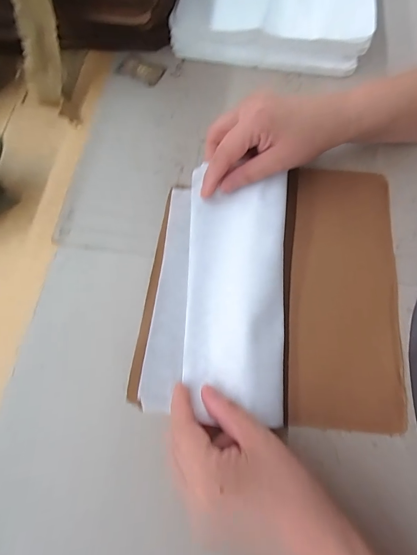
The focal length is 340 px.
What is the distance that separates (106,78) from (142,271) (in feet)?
0.786

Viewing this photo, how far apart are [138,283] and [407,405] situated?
0.250 meters

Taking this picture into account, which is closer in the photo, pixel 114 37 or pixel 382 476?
pixel 382 476

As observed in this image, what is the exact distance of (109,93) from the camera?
1.232 ft

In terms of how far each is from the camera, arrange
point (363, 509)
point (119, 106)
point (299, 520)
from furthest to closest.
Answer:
1. point (119, 106)
2. point (363, 509)
3. point (299, 520)

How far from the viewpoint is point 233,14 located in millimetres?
392

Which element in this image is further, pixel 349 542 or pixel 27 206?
pixel 27 206

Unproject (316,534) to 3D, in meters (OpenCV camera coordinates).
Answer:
(0.060, 0.140, 0.190)

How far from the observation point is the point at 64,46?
38.6cm

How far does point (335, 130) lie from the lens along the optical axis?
0.913ft

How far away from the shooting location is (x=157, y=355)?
0.949ft

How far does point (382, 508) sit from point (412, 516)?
23 millimetres

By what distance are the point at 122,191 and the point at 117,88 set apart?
13.9cm

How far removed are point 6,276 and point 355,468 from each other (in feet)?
1.091

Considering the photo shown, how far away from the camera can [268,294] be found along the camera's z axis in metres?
0.282

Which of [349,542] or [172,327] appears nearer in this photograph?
[349,542]

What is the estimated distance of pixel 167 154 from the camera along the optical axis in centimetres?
34.8

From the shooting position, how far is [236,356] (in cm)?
26.8

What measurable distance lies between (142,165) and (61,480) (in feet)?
0.910

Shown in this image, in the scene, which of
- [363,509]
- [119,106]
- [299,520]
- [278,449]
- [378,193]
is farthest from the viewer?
[119,106]

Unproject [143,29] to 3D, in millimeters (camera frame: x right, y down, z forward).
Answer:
(-70, -274, 363)

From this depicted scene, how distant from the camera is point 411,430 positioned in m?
0.263

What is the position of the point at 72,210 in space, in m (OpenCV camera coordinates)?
(-0.128, -0.066, 0.331)
